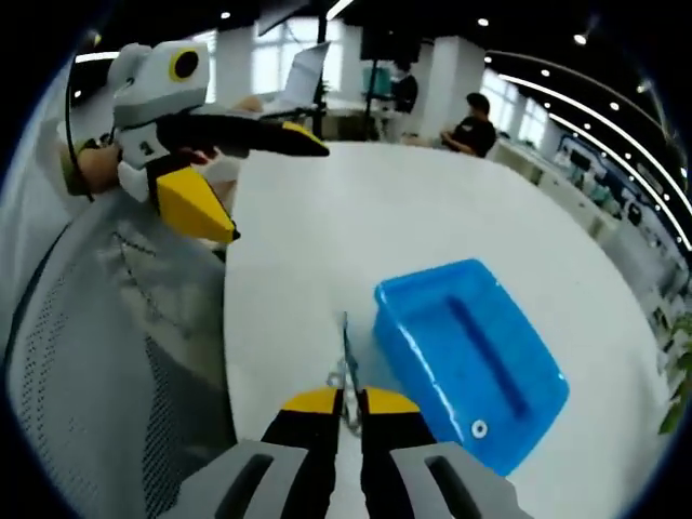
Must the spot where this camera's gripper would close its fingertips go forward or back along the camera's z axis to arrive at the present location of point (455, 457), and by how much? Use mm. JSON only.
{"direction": "back", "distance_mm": 82}

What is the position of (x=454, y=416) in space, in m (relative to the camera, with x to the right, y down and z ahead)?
(0.062, 0.082, 0.105)

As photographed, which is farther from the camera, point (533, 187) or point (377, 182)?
point (533, 187)

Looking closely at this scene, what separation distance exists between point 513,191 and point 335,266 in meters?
0.675

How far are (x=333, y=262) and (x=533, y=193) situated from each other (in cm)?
88.6

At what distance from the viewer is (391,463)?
0.046 metres

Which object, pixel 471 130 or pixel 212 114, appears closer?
pixel 212 114

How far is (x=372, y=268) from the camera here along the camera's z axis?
255 millimetres

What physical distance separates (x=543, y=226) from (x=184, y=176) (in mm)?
685

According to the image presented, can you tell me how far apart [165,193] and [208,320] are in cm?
15.4

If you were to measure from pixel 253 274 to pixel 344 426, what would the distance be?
0.176 metres

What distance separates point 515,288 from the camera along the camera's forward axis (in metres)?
0.257

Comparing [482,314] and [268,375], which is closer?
[268,375]

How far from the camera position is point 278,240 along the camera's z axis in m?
0.275

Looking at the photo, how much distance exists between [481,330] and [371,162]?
1.512 feet

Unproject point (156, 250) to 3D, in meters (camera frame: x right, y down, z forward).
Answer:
(-0.173, -0.024, 0.152)

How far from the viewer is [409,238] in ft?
0.990

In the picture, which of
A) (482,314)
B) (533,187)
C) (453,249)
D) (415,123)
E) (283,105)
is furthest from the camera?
(415,123)

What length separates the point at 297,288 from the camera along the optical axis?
22.7cm

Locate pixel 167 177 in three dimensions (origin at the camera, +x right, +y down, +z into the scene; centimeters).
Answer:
(-8.6, -4.7, 7.6)

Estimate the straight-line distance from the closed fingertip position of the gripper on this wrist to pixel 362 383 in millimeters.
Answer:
47

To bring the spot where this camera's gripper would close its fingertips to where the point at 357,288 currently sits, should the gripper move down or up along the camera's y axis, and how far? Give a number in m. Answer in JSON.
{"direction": "up", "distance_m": 0.050}

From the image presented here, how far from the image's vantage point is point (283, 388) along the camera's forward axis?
0.157 m

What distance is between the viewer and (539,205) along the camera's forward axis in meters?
0.536

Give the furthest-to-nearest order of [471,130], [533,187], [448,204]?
[471,130] → [533,187] → [448,204]

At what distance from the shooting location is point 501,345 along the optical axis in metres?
0.176

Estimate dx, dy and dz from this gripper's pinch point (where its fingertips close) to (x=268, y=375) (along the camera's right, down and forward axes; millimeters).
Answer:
(-68, 17, 37)
